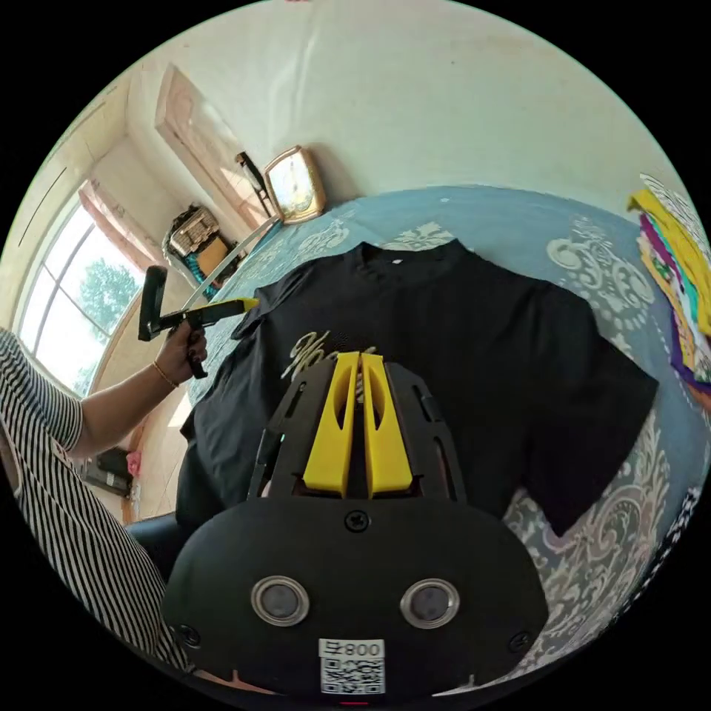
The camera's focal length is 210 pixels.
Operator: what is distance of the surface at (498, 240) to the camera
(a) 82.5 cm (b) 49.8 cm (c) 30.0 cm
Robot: c
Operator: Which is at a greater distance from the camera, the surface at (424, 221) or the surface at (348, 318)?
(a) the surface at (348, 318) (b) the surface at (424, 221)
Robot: b
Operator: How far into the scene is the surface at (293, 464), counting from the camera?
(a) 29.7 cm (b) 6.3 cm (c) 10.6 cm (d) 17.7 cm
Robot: b
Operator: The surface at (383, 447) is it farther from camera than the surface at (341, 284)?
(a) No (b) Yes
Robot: a
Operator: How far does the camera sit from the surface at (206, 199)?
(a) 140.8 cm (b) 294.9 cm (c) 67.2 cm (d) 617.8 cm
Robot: a
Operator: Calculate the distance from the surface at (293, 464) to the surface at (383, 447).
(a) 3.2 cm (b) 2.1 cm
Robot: a
